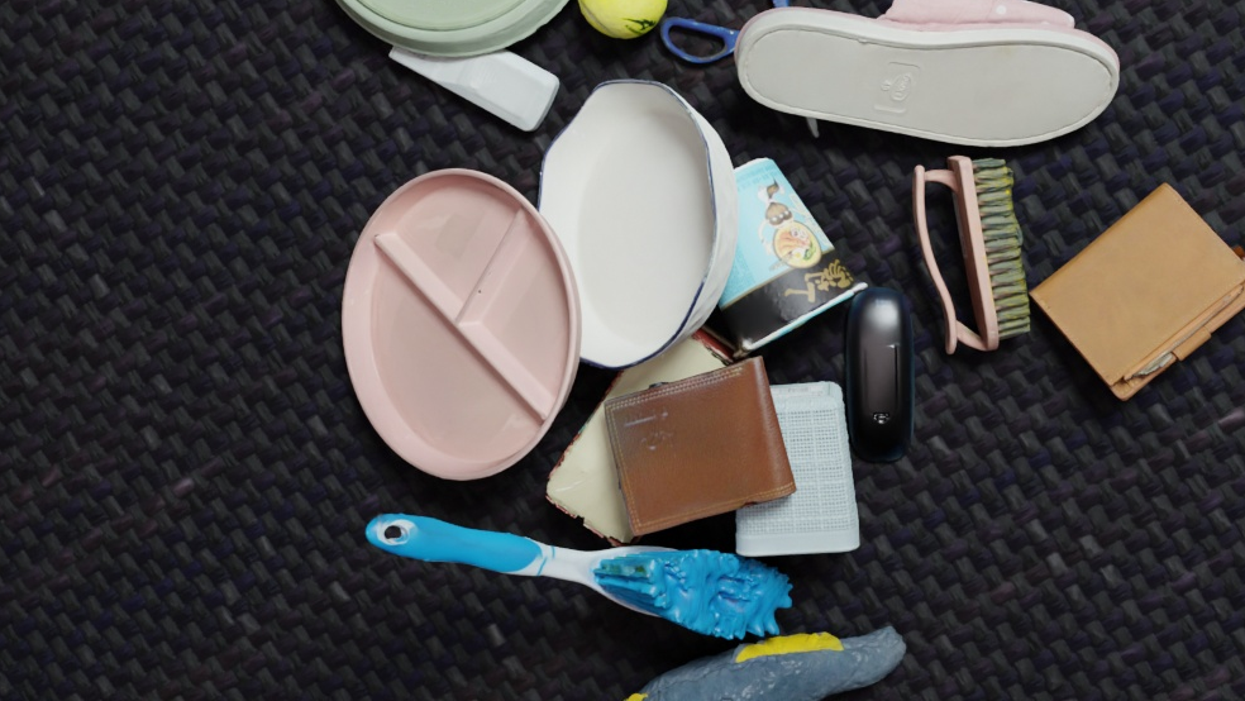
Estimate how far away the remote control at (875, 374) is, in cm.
88.8
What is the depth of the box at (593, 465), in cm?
87.8
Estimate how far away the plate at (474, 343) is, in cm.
86.4
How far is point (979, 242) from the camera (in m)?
0.824
